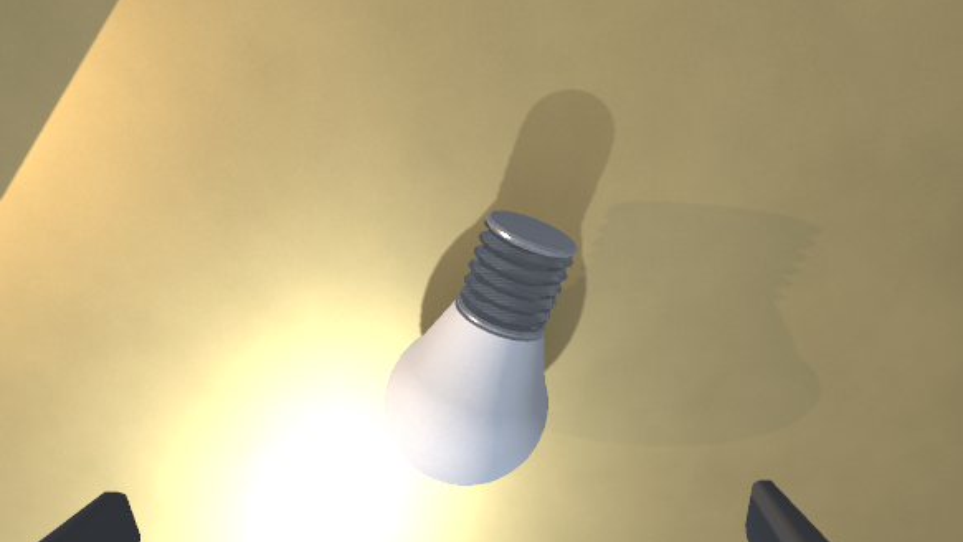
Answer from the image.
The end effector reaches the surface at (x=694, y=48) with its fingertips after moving 60 mm to the right, 68 mm up and 102 mm forward.
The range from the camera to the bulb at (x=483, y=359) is 171 mm.
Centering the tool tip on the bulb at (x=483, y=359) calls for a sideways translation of 4 mm to the right.
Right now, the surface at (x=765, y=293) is 136 mm from the gripper tips.
